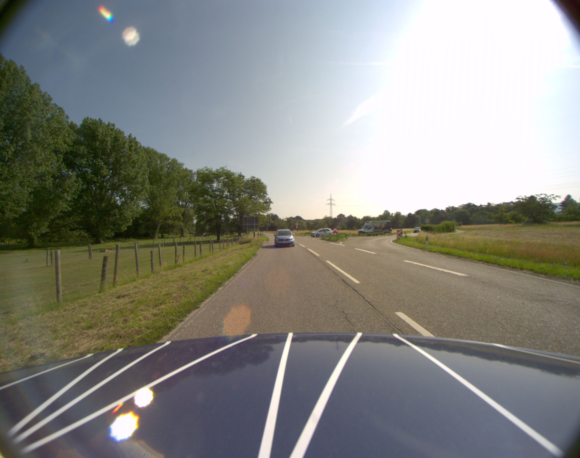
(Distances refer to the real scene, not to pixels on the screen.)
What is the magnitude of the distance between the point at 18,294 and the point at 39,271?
956 cm

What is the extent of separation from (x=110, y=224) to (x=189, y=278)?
209 ft

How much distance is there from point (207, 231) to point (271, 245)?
3826 centimetres

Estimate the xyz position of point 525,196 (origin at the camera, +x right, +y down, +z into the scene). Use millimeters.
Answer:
(55302, -8078, 48043)

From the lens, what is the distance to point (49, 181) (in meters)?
40.0

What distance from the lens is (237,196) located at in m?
50.2

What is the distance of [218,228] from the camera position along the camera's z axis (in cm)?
5115

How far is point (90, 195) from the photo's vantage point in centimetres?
5196

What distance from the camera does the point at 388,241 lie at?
79.4 feet

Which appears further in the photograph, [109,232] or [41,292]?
[109,232]

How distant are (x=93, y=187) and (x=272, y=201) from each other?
4771cm

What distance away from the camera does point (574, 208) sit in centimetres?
3856

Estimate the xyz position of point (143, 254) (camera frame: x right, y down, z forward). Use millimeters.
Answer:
(-17745, 2812, 24569)

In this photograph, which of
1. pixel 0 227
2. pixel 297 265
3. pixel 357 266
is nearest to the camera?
pixel 357 266

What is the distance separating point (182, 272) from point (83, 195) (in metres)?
62.3

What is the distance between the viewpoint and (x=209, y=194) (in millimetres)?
43783

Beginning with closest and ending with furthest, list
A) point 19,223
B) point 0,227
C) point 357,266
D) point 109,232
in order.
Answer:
point 357,266 < point 0,227 < point 19,223 < point 109,232

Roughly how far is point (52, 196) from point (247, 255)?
52902 millimetres

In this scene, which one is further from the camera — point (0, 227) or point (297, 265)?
point (0, 227)

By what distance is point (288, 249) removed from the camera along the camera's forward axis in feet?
55.7

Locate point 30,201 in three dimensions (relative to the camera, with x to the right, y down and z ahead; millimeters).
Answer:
(-46560, -5381, 36379)

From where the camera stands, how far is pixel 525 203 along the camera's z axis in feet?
158

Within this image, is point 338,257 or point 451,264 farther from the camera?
point 338,257
